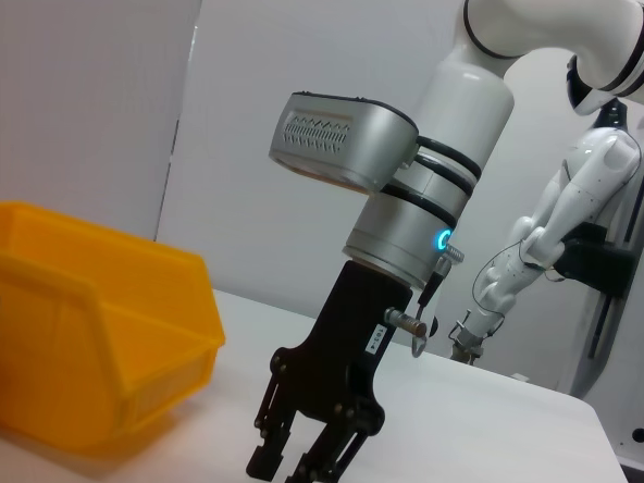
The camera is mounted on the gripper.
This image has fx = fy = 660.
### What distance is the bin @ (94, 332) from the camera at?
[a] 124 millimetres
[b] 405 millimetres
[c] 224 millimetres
[b]

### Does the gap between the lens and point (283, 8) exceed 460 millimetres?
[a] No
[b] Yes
[b]

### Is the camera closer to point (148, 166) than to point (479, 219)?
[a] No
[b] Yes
[b]

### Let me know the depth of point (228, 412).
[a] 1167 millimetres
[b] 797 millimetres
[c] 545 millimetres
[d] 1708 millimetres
[c]

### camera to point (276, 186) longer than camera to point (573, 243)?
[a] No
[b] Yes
[a]

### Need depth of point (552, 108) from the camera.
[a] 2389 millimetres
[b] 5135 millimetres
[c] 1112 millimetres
[a]

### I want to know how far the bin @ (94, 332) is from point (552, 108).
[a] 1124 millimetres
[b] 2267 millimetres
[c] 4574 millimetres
[b]

